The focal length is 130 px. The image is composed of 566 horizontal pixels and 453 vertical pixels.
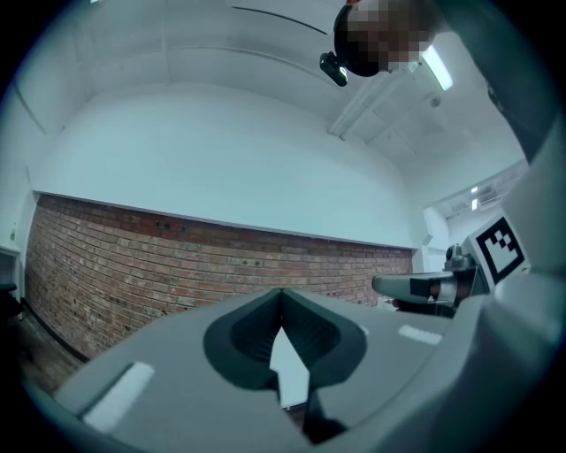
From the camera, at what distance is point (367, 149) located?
1.693 metres

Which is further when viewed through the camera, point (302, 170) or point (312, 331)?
point (302, 170)

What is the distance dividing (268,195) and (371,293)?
1.402 m

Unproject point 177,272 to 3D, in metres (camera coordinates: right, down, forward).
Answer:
(-0.644, 0.287, 0.681)

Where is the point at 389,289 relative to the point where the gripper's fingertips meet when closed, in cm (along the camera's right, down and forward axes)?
(12.1, 2.4, 1.6)

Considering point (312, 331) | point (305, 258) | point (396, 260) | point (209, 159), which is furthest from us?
point (396, 260)

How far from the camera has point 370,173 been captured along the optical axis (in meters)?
1.492

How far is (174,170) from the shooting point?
696mm

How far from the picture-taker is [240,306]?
74 mm

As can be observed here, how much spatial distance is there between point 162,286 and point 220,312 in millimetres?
951

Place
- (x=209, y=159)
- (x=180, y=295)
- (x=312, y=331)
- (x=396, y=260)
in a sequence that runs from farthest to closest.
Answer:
(x=396, y=260)
(x=209, y=159)
(x=180, y=295)
(x=312, y=331)

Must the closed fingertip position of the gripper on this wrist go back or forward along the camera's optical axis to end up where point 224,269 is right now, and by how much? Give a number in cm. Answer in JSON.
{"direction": "forward", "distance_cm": 68.0}

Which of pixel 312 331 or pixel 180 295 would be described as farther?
pixel 180 295

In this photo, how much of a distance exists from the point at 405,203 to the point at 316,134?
1.850 m

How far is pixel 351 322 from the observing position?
0.055 metres

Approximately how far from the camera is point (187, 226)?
0.773m

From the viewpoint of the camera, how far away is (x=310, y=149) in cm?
117.7

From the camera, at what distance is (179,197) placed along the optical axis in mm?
673

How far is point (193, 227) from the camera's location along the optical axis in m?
0.787

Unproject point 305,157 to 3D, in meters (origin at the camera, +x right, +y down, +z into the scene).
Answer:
(0.213, -0.614, 1.113)

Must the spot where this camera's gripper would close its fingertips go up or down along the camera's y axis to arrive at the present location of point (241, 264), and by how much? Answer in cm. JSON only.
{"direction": "down", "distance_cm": 19.9}

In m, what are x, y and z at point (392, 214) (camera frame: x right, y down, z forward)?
(1.423, -0.142, 1.439)

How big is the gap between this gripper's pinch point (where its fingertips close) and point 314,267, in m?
0.973

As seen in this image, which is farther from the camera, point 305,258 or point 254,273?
point 305,258

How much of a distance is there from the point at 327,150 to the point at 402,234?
1.474 meters

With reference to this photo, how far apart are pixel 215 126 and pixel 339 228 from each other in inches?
51.88

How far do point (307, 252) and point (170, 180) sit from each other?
1.082 meters
